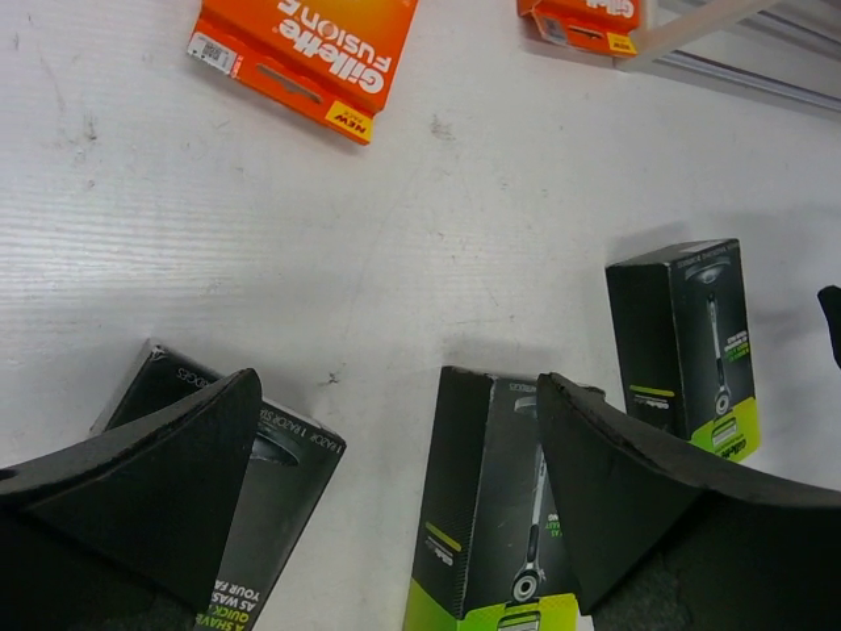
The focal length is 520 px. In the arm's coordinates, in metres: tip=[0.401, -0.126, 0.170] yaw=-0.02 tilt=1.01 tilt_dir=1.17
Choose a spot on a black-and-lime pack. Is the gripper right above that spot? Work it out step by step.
Black-and-lime pack: at (678, 309)
Spot straight below the gripper: (269, 354)
Error right in the picture ≈ 0.277 m
Error up in the picture ≈ 0.030 m
Picture right, in the arm's axes = (cos(yaw), sin(yaw)) = (cos(-0.02), sin(-0.02)) = (1.000, -0.020)
Picture up, in the arm's axes = (-sin(yaw), cos(yaw)) = (0.020, 1.000)
Move = error right × picture right + error up × picture up = 0.277 × (1.000, -0.020) + 0.030 × (0.020, 1.000) = (0.278, 0.024) m
Target = tip + move = (0.401, -0.126) + (0.278, 0.024) = (0.679, -0.102) m
Length of the move = √(0.278² + 0.024²) = 0.279 m
Lined up (within 0.02 m)? 0.279 ≥ 0.02, so no
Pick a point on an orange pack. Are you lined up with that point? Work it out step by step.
Orange pack: at (322, 58)
Spot straight below the gripper: (269, 354)
Error right in the picture ≈ 0.016 m
Error up in the picture ≈ 0.152 m
Picture right, in the arm's axes = (cos(yaw), sin(yaw)) = (cos(-0.02), sin(-0.02)) = (1.000, -0.020)
Picture up, in the arm's axes = (-sin(yaw), cos(yaw)) = (0.020, 1.000)
Move = error right × picture right + error up × picture up = 0.016 × (1.000, -0.020) + 0.152 × (0.020, 1.000) = (0.019, 0.152) m
Target = tip + move = (0.401, -0.126) + (0.019, 0.152) = (0.420, 0.026) m
Length of the move = √(0.019² + 0.152²) = 0.153 m
Lined up (within 0.02 m)? 0.153 ≥ 0.02, so no
